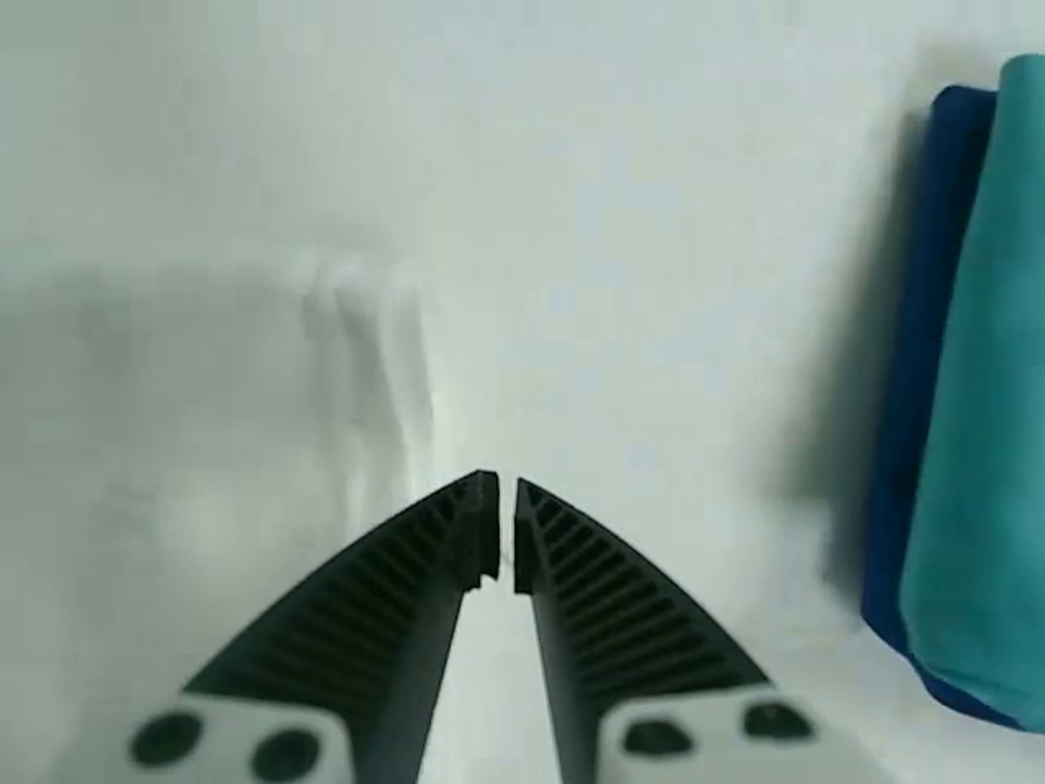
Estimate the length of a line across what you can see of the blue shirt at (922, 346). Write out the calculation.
True size ≈ 12.7 cm
Edges: (876, 632), (964, 87)
Size in the image = √((964 − 876)² + (632 − 87)²) = 552 px
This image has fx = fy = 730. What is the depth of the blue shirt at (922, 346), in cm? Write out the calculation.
Distance from the camera = focal length × true size / size in the image = 730 × 12.7 / 552 = 16.8 cm
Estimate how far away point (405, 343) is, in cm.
18.4
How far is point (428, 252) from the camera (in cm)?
18.2
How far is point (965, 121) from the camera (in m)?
0.166
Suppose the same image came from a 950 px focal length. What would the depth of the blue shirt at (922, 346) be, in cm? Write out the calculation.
Distance from the camera = focal length × true size / size in the image = 950 × 12.7 / 552 = 21.9 cm
